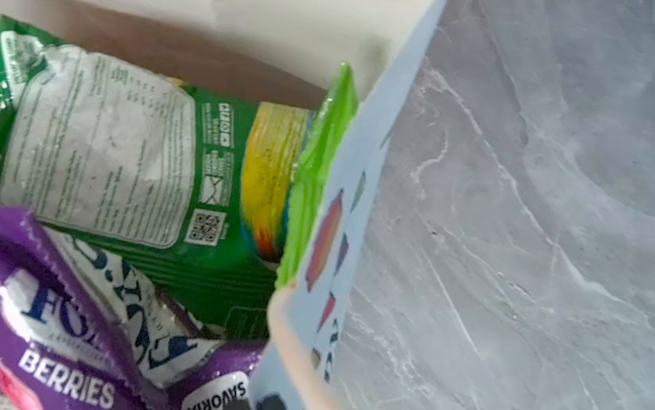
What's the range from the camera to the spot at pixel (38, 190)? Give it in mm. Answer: The spot at pixel (38, 190) is at a depth of 149mm.
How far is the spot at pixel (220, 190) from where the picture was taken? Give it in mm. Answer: Along the camera's viewing axis, the spot at pixel (220, 190) is 176mm out.
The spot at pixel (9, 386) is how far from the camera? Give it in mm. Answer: The spot at pixel (9, 386) appears at a camera distance of 126mm.
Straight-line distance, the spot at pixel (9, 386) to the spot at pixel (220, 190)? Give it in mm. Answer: The distance of the spot at pixel (9, 386) from the spot at pixel (220, 190) is about 77mm.
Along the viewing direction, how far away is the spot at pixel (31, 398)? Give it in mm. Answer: The camera's distance to the spot at pixel (31, 398) comes out to 125mm.
